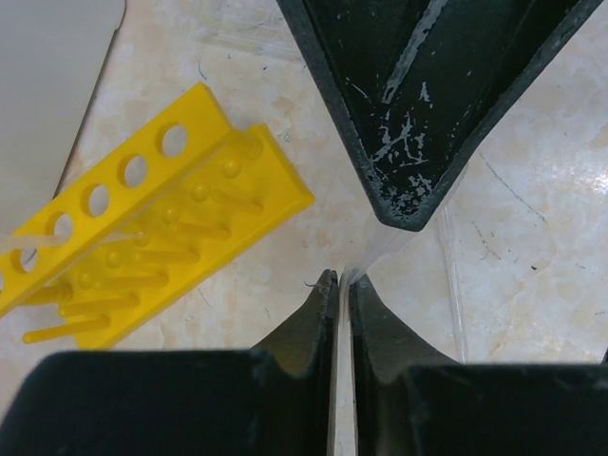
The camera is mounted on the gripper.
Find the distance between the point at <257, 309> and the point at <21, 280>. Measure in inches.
Approximately 6.2 inches.
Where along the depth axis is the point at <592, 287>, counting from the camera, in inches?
Its depth is about 10.0 inches.
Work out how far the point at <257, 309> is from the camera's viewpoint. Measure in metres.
0.328 metres, roughly.
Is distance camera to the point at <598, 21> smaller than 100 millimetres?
no
